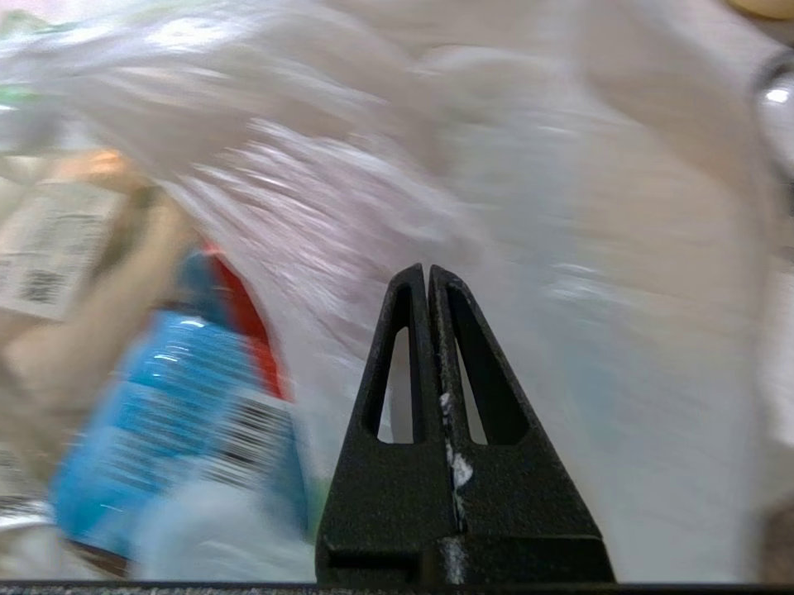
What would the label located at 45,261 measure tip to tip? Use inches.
I'd say 2.4 in.
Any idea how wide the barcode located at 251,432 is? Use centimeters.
That'd be about 1.8 cm.
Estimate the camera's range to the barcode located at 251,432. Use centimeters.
15.5 cm from the camera.
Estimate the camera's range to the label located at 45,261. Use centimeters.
The camera is 22.5 cm from the label located at 45,261.
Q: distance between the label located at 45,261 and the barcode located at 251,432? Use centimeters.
Approximately 13.5 cm.
